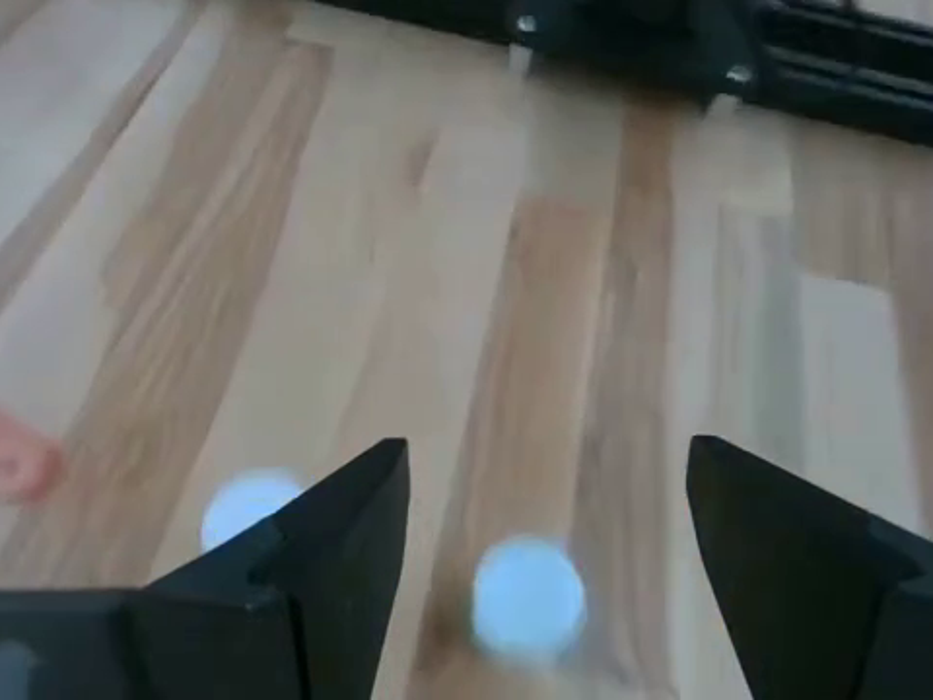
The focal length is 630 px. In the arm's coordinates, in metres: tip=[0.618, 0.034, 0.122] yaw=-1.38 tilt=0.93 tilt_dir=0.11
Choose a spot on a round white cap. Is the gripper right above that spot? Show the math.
Round white cap: at (529, 609)
Going straight down, the gripper lands at: (456, 596)
Error right in the picture ≈ 0.010 m
Error up in the picture ≈ -0.014 m
Picture right, in the arm's axes = (cos(yaw), sin(yaw)) = (cos(-1.38), sin(-1.38)) = (0.190, -0.982)
Picture up, in the arm's axes = (-sin(yaw), cos(yaw)) = (0.982, 0.190)
Move = error right * picture right + error up * picture up = 0.010 * (0.190, -0.982) + (-0.014) * (0.982, 0.190) = (-0.012, -0.012) m
Target = tip + move = (0.618, 0.034) + (-0.012, -0.012) = (0.606, 0.022) m
Distance to move = sqrt((-0.012)^2 + (-0.012)^2) = 0.017 m
Lined up (within 0.02 m)? 0.017 < 0.02, so yes
